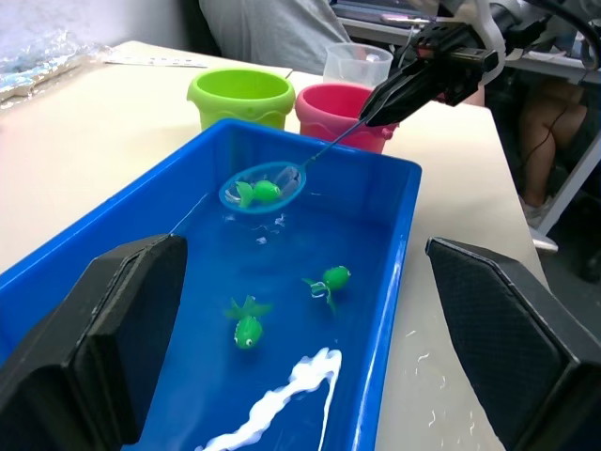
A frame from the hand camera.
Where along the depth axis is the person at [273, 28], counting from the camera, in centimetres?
84.1 cm.
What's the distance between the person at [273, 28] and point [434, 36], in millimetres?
677 mm.
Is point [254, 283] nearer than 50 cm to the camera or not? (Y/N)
Y.
